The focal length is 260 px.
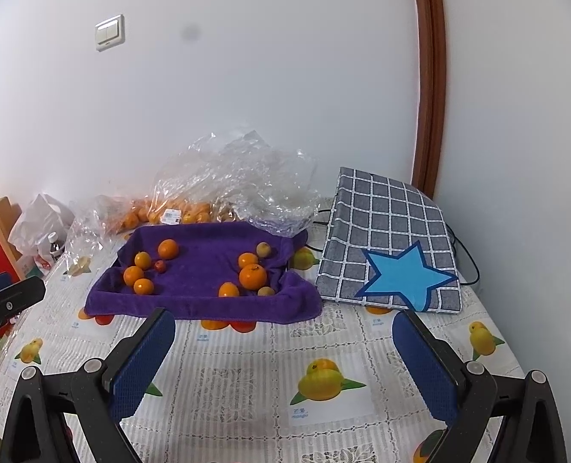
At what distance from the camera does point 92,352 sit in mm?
290

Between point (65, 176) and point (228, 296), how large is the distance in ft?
2.38

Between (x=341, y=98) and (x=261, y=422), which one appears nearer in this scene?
(x=261, y=422)

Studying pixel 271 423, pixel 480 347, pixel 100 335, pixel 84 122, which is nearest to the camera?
pixel 271 423

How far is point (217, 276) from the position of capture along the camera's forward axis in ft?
1.43

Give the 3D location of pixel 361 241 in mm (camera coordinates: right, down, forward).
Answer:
(139, 17, 467)

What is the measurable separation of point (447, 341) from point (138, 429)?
1.372ft

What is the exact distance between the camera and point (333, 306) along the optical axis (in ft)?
1.23

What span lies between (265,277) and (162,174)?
0.40 meters

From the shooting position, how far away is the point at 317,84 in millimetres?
554

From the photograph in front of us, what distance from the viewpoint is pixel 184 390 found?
26.3 cm

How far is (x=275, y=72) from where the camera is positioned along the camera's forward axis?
53.5 cm

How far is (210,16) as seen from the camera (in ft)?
1.45

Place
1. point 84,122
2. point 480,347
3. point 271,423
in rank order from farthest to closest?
point 84,122 → point 480,347 → point 271,423

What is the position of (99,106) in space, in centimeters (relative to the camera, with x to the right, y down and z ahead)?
(-50.2, -34.2, 51.9)

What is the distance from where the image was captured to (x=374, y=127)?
61.3cm

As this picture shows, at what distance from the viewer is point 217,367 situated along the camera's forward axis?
29.5 centimetres

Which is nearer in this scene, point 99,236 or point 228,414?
point 228,414

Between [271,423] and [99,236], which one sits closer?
[271,423]

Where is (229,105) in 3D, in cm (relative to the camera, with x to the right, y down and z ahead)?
(-13.3, -30.3, 57.0)

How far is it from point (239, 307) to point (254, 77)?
19.78 inches

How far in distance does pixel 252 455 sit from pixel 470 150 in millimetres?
664

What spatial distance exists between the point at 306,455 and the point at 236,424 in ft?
0.27
